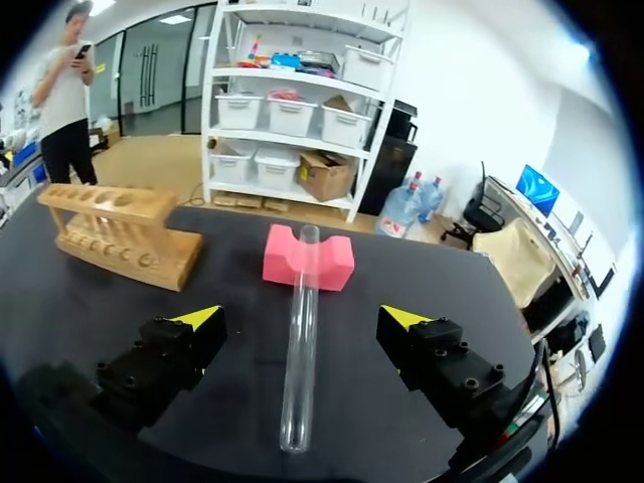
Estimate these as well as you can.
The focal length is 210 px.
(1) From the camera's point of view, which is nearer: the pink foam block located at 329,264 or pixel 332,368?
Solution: pixel 332,368
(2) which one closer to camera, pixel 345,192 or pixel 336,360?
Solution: pixel 336,360
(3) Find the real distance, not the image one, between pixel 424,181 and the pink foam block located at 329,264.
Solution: 79.3 inches
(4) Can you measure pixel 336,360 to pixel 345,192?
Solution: 59.8 inches
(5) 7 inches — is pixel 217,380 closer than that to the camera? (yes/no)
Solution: yes
